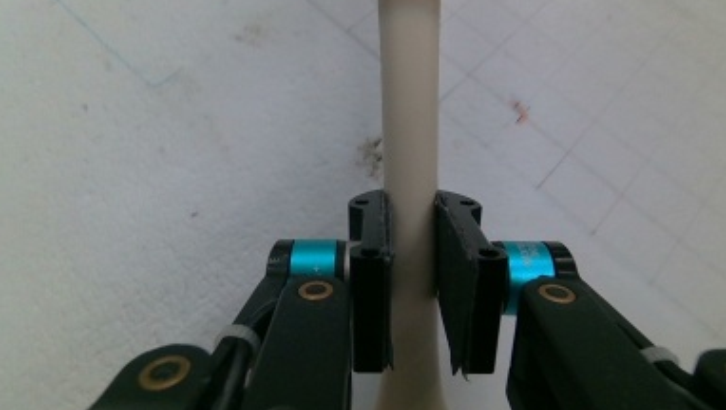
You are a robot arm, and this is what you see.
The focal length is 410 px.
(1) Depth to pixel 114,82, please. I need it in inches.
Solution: 5.9 inches
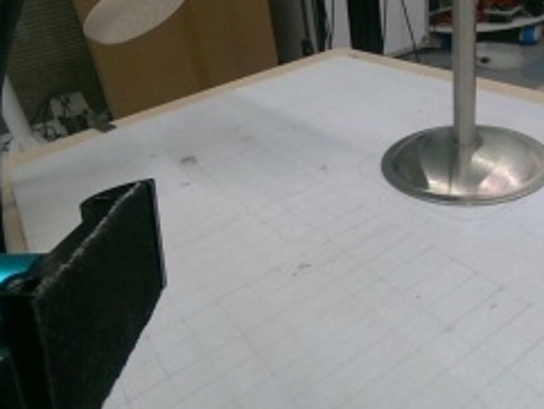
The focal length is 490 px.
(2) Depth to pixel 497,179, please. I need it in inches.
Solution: 15.1 inches
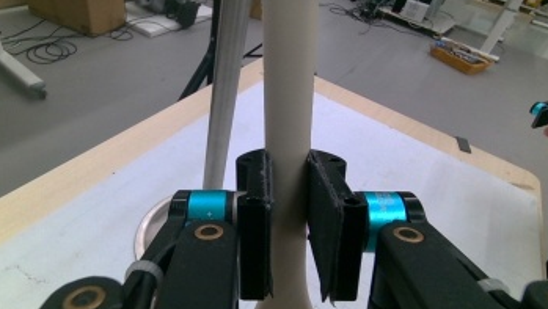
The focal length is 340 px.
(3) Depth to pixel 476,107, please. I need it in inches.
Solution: 91.5 inches
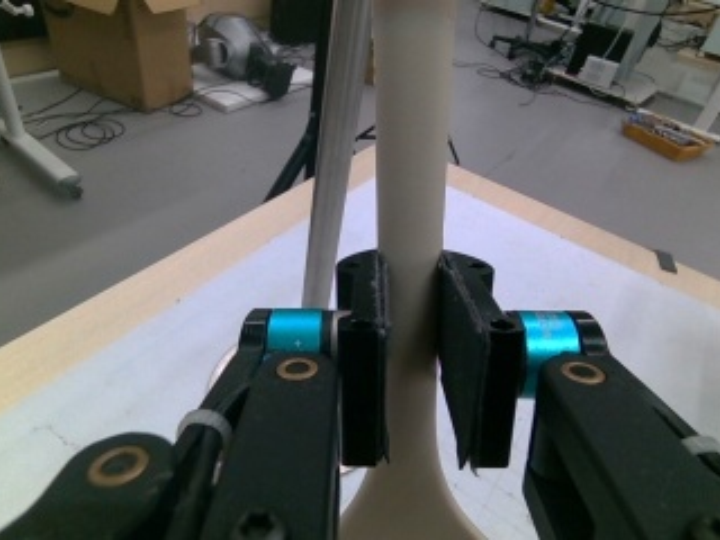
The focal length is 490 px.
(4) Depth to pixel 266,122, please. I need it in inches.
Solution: 85.6 inches
